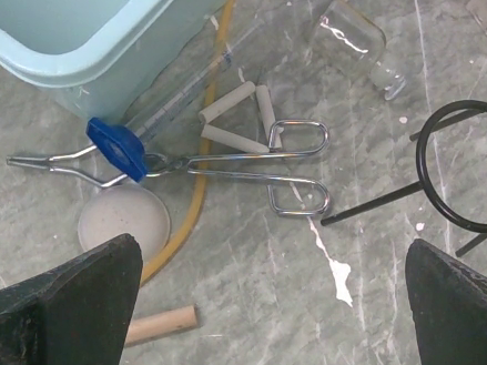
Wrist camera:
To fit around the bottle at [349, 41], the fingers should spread two inches.
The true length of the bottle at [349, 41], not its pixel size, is four inches.
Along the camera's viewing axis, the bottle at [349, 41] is sixteen inches out.
